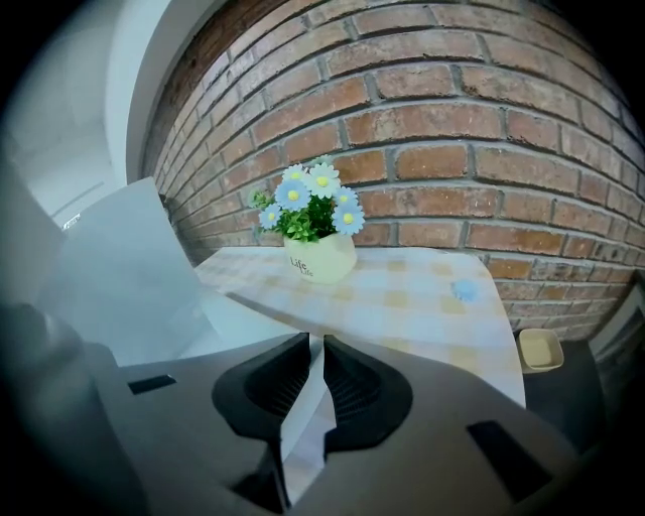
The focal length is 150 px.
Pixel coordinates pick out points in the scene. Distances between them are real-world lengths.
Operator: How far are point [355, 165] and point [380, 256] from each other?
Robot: About 161 mm
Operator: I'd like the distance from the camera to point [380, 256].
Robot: About 264 mm
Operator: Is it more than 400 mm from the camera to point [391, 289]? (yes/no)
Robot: No
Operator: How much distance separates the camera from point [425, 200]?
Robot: About 203 mm
